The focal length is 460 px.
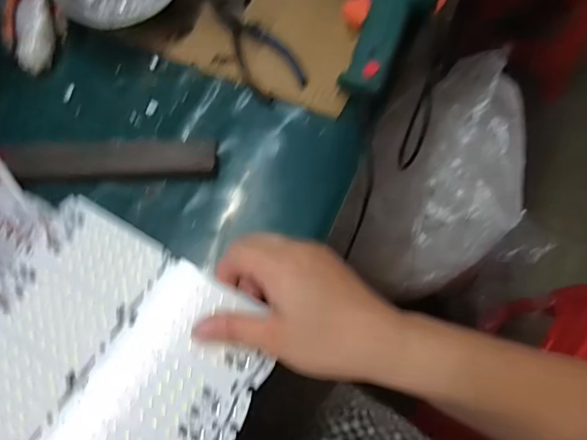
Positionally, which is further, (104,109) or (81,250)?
(104,109)

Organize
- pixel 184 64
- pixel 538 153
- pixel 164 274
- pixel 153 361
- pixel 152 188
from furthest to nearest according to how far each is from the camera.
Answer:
1. pixel 538 153
2. pixel 184 64
3. pixel 152 188
4. pixel 164 274
5. pixel 153 361

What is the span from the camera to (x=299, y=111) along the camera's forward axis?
425 millimetres

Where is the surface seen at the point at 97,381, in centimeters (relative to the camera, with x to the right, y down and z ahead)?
(-12.3, 10.1, 27.4)

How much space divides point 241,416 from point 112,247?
14.5 cm

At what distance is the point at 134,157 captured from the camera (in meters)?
0.415

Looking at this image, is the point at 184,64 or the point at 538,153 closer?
the point at 184,64

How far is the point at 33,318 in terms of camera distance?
0.290m

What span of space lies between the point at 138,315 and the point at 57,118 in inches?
9.14

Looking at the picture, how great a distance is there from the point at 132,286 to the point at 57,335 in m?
0.056

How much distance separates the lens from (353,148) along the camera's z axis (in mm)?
417

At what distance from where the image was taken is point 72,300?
0.298 metres

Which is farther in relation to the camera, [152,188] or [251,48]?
[251,48]

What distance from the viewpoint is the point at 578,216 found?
1119mm

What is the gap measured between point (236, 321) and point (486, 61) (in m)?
0.492

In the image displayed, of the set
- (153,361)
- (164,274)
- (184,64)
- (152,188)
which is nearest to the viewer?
(153,361)

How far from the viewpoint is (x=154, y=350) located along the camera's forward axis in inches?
11.14

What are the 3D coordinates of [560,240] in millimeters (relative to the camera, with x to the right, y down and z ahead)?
(642, 54, 1148)

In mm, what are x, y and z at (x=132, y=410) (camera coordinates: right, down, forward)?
(-97, 116, 265)

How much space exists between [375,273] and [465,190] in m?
0.151

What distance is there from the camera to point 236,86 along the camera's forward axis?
0.437m

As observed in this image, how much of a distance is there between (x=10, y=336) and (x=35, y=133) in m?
0.204

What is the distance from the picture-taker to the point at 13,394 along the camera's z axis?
0.268 metres
